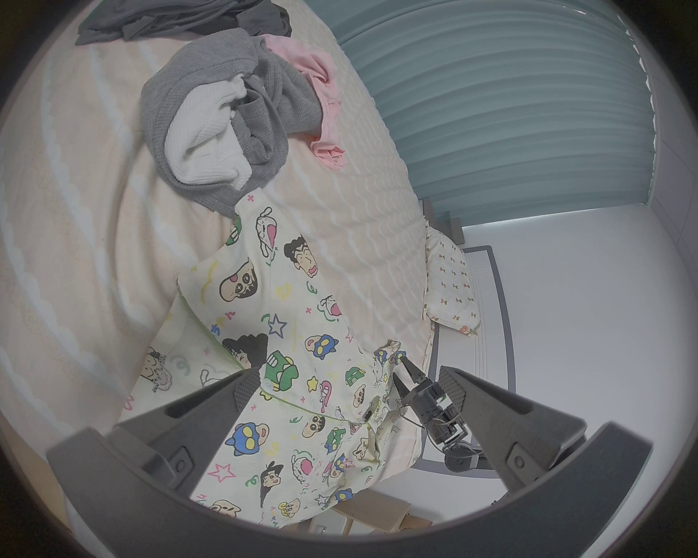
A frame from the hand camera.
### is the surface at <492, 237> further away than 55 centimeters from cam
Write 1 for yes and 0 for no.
1

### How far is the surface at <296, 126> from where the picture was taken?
It's roughly 23.1 centimeters from the lens.

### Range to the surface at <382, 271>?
50.0 centimeters.

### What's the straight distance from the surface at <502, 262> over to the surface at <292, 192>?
They're about 146.9 centimeters apart.

